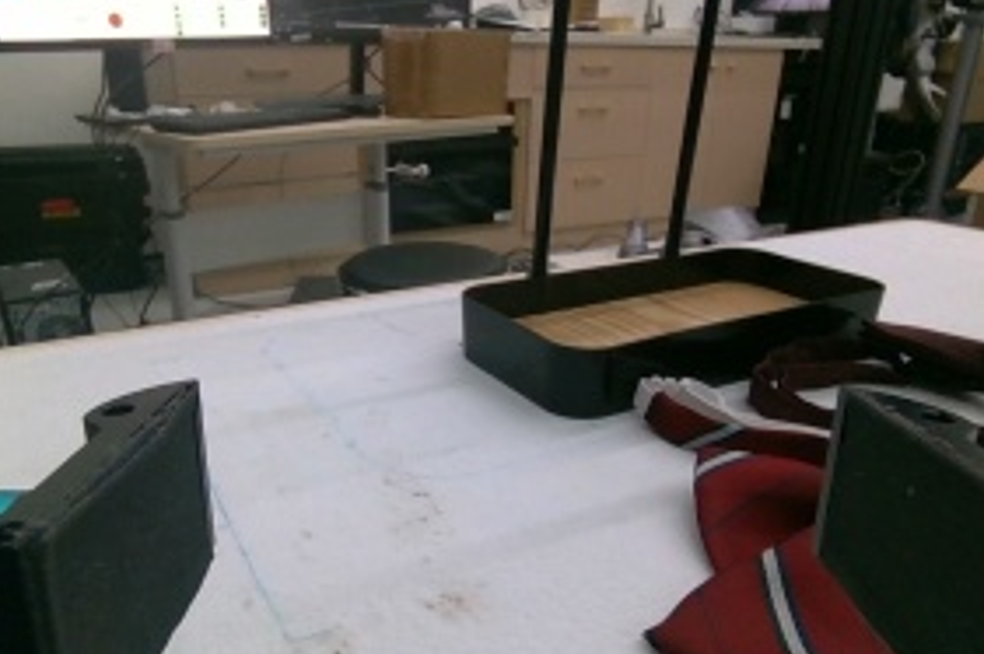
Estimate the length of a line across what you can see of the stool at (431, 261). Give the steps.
Physical size ~ 30.2 cm
Edges: (337, 274), (494, 254)
Size in pixels = sqrt((494 - 337)**2 + (274 - 254)**2) = 158 px
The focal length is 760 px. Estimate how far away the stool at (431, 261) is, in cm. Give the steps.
Distance from the camera = focal length * physical size / size in pixels = 760 * 30.2 / 158 = 145.3 cm
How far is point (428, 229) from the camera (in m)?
2.93
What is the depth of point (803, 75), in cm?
322.4
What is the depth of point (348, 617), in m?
0.19
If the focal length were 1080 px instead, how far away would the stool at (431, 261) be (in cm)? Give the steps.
Distance from the camera = focal length * physical size / size in pixels = 1080 * 30.2 / 158 = 206.4 cm
